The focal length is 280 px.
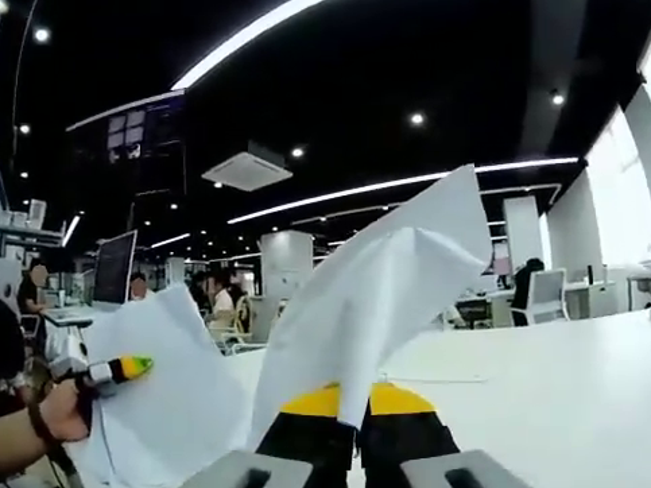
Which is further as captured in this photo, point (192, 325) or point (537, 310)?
point (537, 310)

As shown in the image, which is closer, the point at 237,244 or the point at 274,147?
the point at 274,147

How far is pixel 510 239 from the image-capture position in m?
4.71

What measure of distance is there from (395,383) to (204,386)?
379 mm

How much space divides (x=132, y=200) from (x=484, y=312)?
397.8cm

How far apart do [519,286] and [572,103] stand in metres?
2.29

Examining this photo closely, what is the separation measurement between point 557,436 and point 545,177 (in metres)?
5.57

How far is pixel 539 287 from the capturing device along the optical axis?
1.90 meters

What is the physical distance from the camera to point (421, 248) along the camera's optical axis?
0.13 m

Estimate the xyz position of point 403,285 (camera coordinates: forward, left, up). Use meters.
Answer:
(0.125, -0.036, -0.019)

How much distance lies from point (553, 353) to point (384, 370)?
43.3 cm

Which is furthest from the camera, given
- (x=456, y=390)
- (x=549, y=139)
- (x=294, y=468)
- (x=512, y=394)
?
(x=549, y=139)

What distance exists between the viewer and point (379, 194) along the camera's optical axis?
5.34m

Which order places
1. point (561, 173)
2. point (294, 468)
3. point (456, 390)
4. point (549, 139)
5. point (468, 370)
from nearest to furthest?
1. point (294, 468)
2. point (456, 390)
3. point (468, 370)
4. point (549, 139)
5. point (561, 173)

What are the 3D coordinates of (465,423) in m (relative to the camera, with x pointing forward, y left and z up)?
(0.298, -0.187, -0.249)

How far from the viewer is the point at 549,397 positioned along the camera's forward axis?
0.969ft

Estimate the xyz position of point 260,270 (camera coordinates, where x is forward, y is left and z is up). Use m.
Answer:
(5.594, 1.304, -0.517)

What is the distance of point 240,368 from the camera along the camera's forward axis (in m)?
0.68

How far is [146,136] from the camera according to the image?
0.76 m

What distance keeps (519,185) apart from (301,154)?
398.7cm

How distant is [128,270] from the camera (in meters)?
0.70

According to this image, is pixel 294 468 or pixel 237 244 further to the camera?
pixel 237 244

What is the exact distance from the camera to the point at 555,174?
12.580 feet
